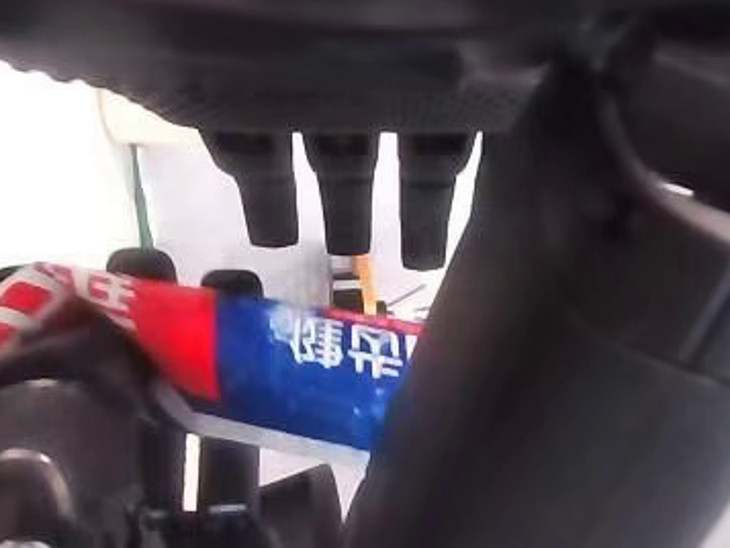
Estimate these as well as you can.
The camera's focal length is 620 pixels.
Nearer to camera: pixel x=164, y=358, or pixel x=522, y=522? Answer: pixel x=522, y=522
